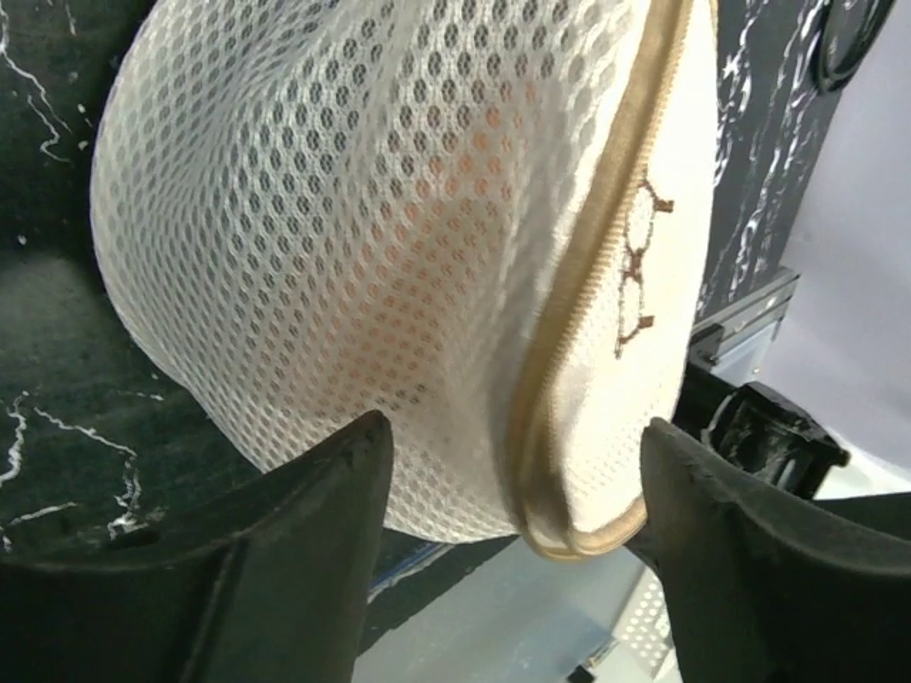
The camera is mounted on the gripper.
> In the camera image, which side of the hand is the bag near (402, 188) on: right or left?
left
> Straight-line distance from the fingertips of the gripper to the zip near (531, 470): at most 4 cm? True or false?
true
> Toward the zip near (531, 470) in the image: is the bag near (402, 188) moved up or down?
down
